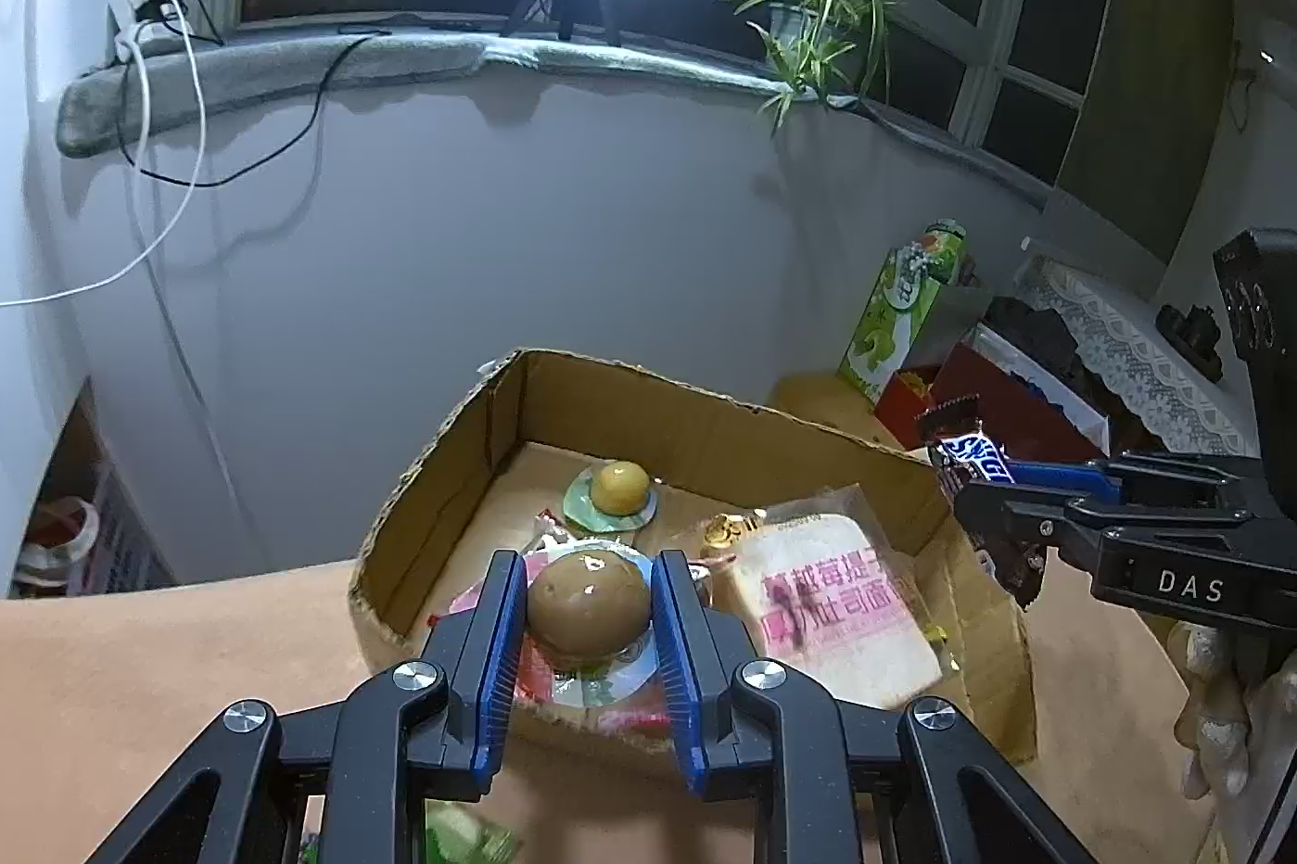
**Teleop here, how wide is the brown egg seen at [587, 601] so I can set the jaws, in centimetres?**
3 cm

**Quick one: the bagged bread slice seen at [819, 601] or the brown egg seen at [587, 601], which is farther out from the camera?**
the bagged bread slice

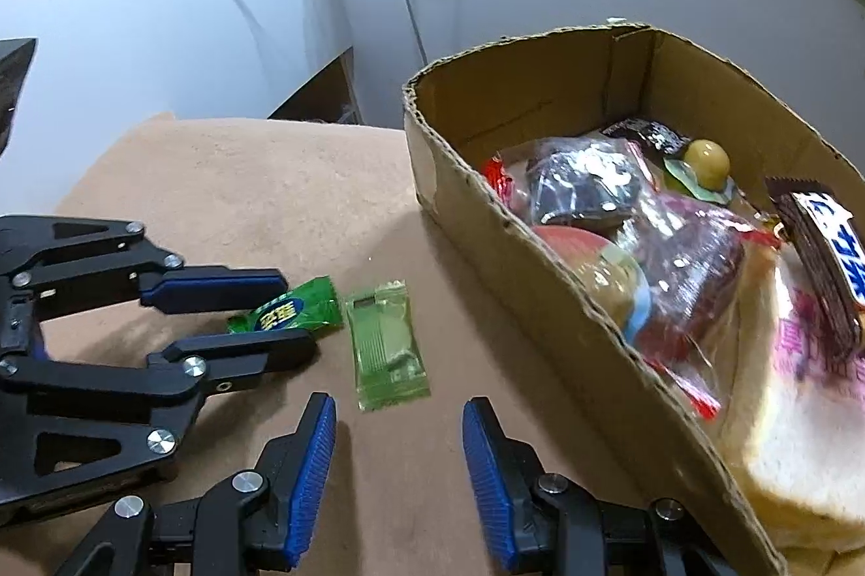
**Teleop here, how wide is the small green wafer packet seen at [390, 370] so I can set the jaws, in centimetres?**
2 cm

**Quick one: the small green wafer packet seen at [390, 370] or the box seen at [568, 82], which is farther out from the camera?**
the box

